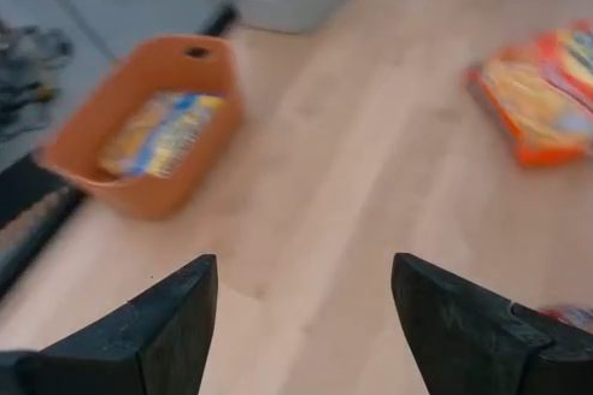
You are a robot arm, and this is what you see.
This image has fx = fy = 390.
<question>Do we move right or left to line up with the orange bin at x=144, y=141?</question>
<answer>For the orange bin at x=144, y=141, it's left.</answer>
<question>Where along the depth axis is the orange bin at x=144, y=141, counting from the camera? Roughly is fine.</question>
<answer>Its depth is about 43 cm.</answer>
